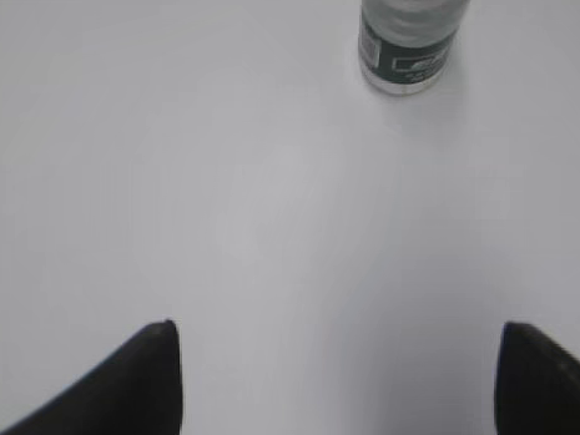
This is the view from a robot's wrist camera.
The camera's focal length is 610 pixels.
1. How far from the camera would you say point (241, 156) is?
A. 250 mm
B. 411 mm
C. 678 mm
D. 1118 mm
B.
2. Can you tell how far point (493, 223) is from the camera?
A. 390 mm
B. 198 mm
A.
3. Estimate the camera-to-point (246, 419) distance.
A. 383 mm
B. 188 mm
A.
